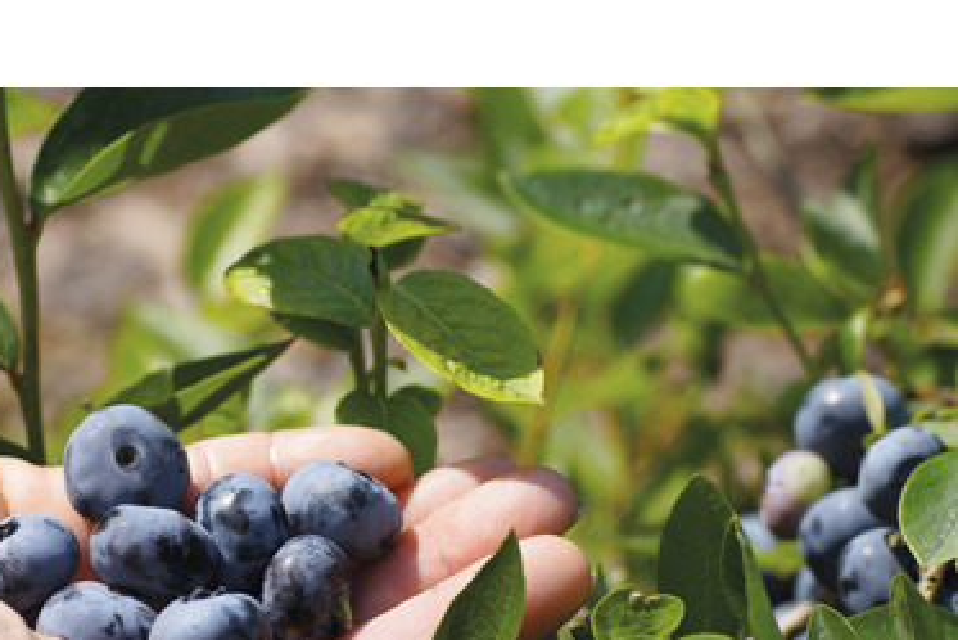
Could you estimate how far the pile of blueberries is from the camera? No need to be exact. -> 32cm
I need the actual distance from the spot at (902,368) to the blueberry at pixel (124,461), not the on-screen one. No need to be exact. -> 15cm
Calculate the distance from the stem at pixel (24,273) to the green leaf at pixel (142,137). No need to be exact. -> 3cm
